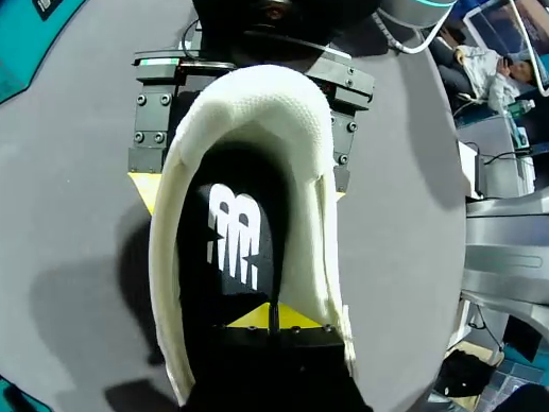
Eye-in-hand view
Need to know the nearer one: pixel (284,271) or pixel (413,153).

pixel (284,271)

Pixel (371,116) — depth? (in mm)

212 millimeters

What depth does the camera see pixel (404,207) at? (in mm)

214 millimeters

